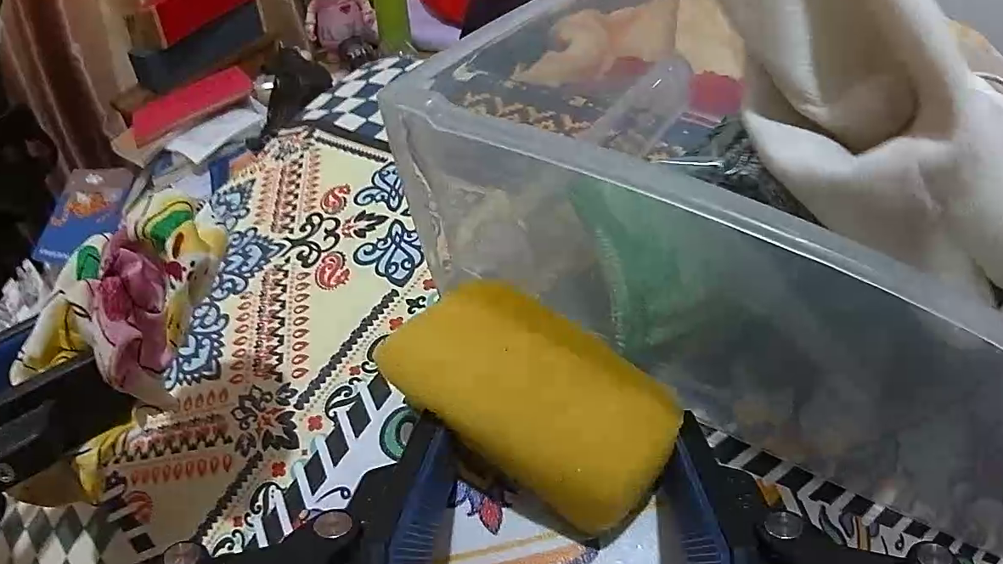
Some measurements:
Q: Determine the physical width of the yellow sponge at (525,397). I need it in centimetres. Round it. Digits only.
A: 4
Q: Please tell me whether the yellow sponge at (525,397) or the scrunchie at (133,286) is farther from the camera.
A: yellow sponge
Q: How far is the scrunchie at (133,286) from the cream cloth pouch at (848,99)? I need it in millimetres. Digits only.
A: 140
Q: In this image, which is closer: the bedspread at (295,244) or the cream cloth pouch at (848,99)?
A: cream cloth pouch
